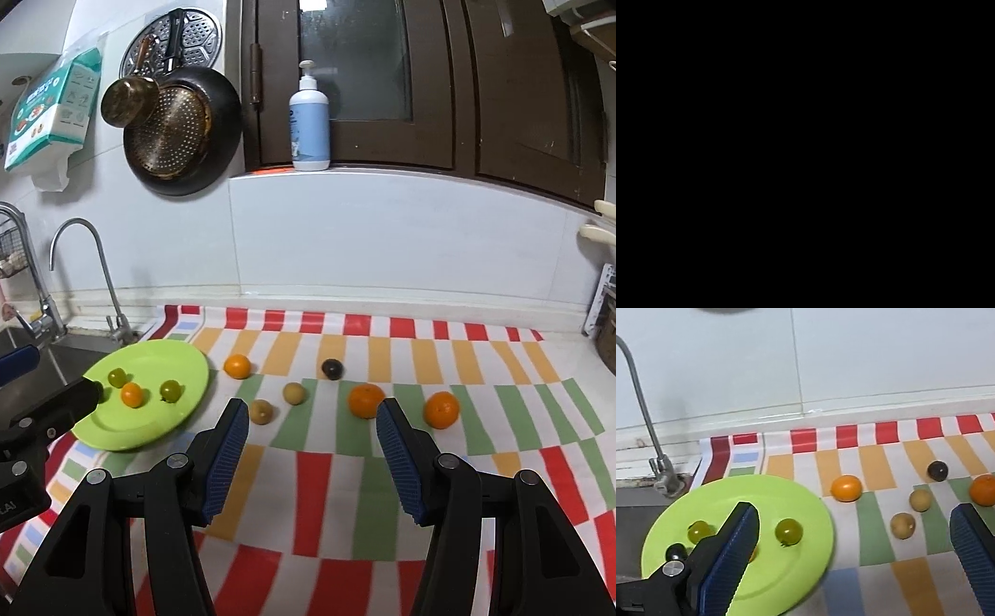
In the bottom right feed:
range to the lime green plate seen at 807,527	0.332 meters
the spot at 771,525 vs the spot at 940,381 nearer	The spot at 771,525
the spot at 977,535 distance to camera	0.086 meters
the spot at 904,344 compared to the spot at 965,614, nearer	The spot at 965,614
